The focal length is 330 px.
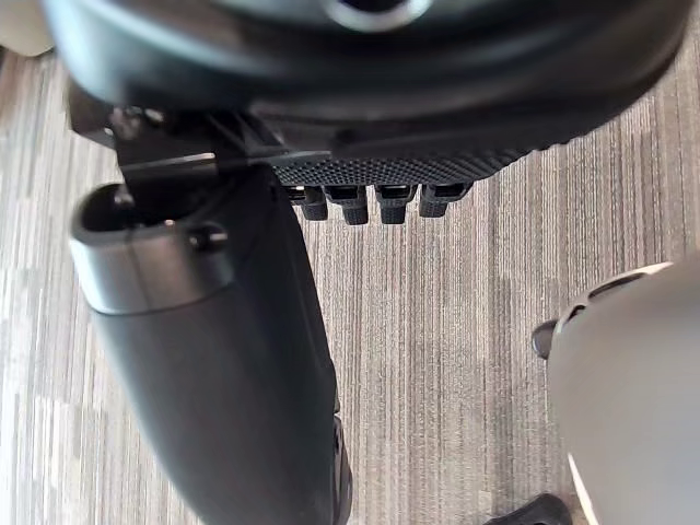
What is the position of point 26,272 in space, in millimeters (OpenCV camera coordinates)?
(-1050, 16, 1029)

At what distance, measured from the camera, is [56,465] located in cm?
89.3

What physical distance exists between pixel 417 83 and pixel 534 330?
1.991 ft

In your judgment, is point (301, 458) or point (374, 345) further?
point (374, 345)

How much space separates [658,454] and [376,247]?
1.857 feet

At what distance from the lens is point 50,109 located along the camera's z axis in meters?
1.077

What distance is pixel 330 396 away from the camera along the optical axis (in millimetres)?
74

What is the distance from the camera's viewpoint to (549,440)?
0.533m

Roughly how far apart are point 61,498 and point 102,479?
0.186m

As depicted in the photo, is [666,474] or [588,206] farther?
[588,206]

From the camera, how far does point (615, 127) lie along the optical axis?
0.550 meters

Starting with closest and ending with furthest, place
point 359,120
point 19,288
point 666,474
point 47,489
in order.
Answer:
point 359,120, point 666,474, point 47,489, point 19,288

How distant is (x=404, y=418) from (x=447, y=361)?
0.441 feet

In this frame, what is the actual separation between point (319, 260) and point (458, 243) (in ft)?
0.932

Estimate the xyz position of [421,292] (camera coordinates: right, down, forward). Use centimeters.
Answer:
(12.2, 4.7, 62.5)

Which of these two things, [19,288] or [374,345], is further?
[19,288]

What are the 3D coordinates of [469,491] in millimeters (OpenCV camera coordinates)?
(192, 382, 562)

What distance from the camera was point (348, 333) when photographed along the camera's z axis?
0.663 m

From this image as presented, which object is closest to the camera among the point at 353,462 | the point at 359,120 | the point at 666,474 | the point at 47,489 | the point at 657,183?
the point at 359,120

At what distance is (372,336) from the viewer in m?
0.647

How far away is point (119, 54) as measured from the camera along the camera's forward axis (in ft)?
0.122

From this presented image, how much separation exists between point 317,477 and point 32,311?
1366mm

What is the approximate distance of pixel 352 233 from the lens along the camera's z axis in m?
0.683
